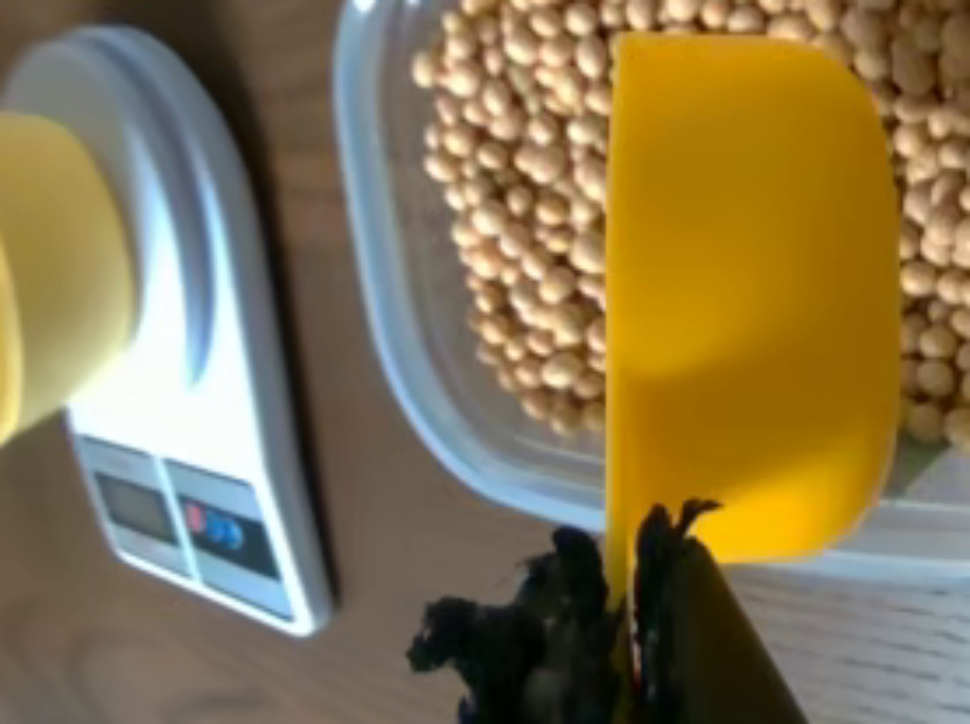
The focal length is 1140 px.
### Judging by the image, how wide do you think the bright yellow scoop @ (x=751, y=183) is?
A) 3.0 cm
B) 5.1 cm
A

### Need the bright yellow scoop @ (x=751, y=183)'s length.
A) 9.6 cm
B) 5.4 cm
B

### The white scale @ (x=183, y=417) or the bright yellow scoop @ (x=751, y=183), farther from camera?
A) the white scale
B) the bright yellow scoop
A

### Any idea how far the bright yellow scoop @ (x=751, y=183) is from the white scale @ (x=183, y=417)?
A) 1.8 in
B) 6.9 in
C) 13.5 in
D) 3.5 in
C

